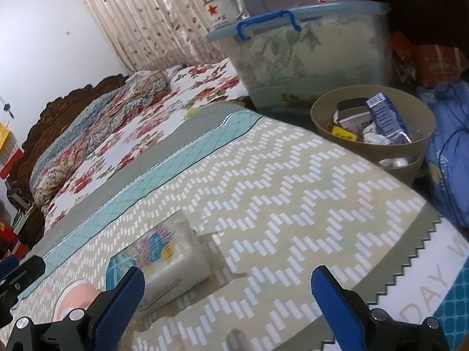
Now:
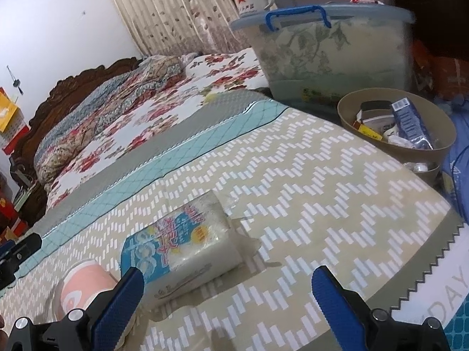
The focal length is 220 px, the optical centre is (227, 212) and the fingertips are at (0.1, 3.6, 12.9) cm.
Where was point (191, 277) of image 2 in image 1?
[164, 291]
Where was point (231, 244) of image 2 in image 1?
[198, 259]
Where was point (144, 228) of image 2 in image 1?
[125, 248]
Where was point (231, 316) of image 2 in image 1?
[203, 324]
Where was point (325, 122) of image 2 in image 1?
[296, 128]
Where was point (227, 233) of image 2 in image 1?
[191, 250]
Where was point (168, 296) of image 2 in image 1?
[147, 309]
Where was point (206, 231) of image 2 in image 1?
[173, 248]
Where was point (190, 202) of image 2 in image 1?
[162, 222]
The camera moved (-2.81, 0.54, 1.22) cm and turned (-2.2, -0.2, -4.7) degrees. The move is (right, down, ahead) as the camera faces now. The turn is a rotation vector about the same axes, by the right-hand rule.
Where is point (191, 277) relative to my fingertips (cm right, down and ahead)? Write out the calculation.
Match in image 1: (164, 291)
Lens distortion: too large to triangulate
Estimated depth ≈ 15.4 cm
Right of the camera ≈ -2.6 cm
Down from the camera ≈ 4.7 cm
From the fingertips = (right, down, depth) - fingertips = (-2.6, 4.7, 15.4) - (0.1, 3.6, 12.9) = (-2.7, 1.1, 2.5) cm
Between the fingers? no
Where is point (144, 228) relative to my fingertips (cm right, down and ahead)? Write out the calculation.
Match in image 1: (125, 248)
Lens distortion: too large to triangulate
Estimated depth ≈ 18.4 cm
Right of the camera ≈ -7.3 cm
Down from the camera ≈ 1.4 cm
From the fingertips = (right, down, depth) - fingertips = (-7.3, 1.4, 18.4) - (0.1, 3.6, 12.9) = (-7.4, -2.2, 5.5) cm
Between the fingers? no
